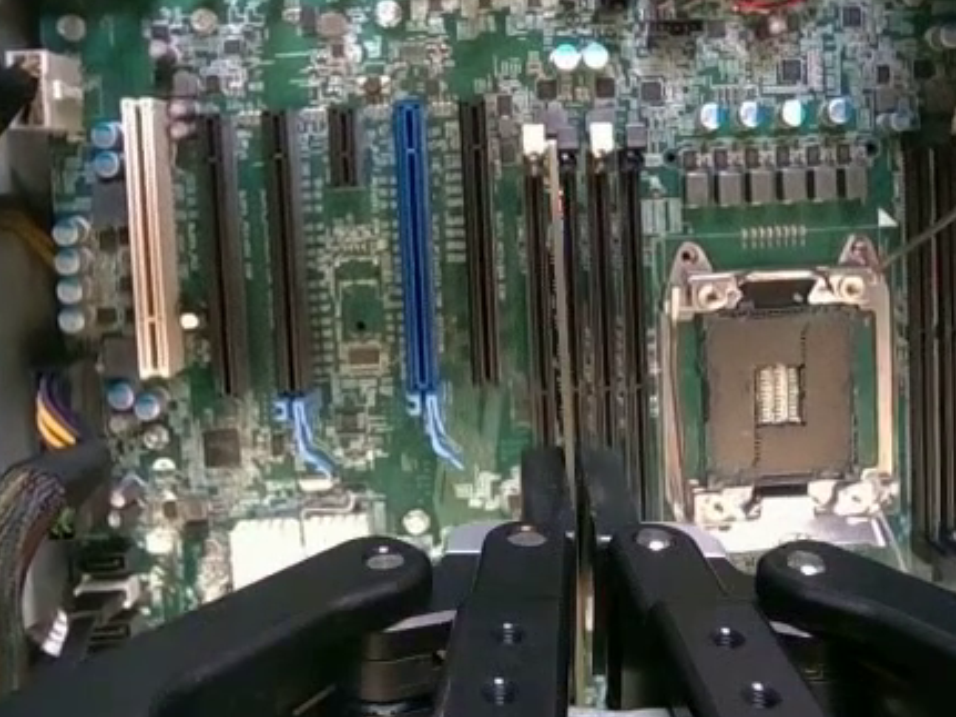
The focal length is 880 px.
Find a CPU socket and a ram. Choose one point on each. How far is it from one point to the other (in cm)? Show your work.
CPU socket: pixel (781, 400), depth ≈ 29.0 cm
Ram: pixel (566, 329), depth ≈ 28.3 cm
Difference across the image ≈ 7.6 cm
Depth difference = 29.0 - 28.3 = 0.7 cm
Total distance = √(difference across the image² + depth difference²) = √(7.6² + 0.7²) = 7.6 cm
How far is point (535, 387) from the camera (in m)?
0.286
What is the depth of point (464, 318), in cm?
28.8
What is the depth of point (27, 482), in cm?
21.1
